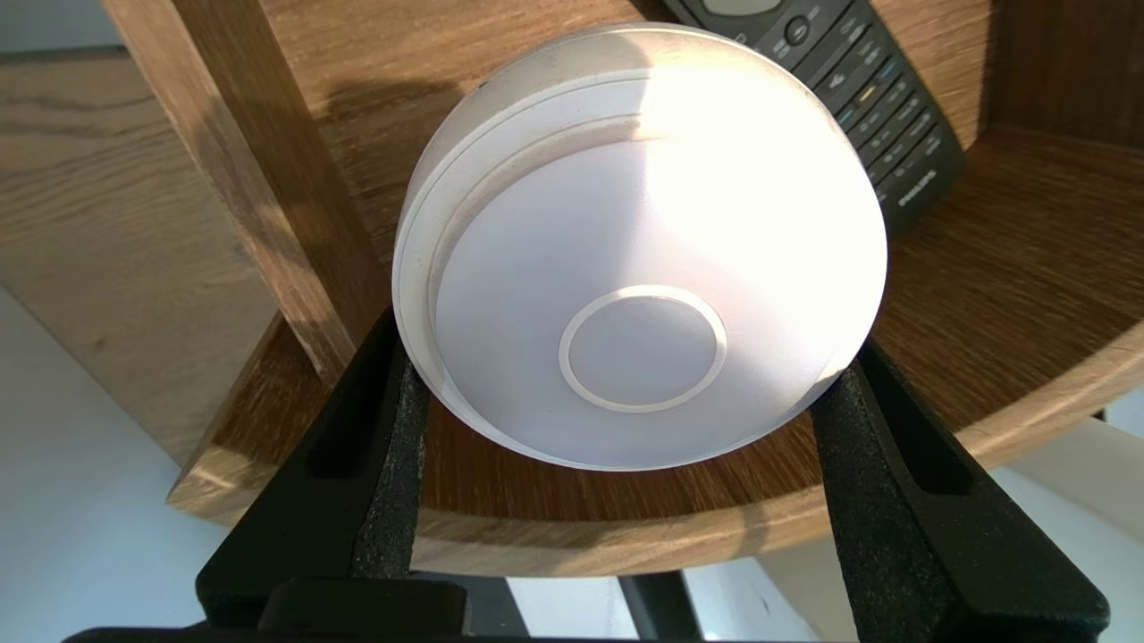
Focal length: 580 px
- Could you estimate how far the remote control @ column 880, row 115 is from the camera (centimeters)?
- 20.4 cm
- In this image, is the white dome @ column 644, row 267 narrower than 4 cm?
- No
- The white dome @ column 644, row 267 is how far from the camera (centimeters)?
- 8.3 cm
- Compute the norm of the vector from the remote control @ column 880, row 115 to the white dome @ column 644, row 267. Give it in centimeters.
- 17.0 cm
